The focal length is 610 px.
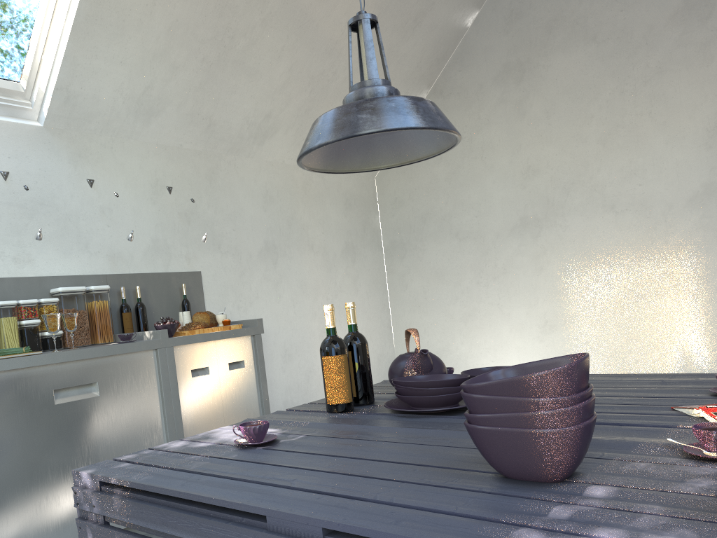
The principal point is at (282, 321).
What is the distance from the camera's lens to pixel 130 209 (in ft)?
13.1

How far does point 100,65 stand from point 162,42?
0.41 m

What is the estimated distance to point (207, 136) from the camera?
4.43 metres

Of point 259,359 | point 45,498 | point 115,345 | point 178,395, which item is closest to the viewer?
point 45,498

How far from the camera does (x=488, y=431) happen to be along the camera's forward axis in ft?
3.47

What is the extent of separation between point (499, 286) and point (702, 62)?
2129 millimetres

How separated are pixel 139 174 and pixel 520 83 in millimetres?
3275

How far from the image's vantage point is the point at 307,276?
5.26 m

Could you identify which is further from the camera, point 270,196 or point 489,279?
point 489,279

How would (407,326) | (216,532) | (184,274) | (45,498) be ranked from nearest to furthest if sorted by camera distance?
(216,532) → (45,498) → (184,274) → (407,326)

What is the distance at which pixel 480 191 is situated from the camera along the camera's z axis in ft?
17.8

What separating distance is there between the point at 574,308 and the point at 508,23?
7.98 ft

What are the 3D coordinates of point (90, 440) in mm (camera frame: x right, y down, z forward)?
(-973, 602, 3081)

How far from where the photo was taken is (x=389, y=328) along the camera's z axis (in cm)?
613

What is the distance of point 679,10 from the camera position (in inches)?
170

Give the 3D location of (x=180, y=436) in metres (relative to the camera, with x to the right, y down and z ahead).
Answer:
(-0.59, 0.65, 3.46)

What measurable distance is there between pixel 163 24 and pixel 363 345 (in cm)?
259

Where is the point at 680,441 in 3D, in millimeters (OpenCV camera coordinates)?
(783, 237, 1208)

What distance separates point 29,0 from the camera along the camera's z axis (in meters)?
3.24

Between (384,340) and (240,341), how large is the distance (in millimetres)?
2498

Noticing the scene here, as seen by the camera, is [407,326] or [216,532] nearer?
[216,532]

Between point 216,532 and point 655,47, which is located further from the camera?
point 655,47

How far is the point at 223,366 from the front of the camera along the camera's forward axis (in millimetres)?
3765
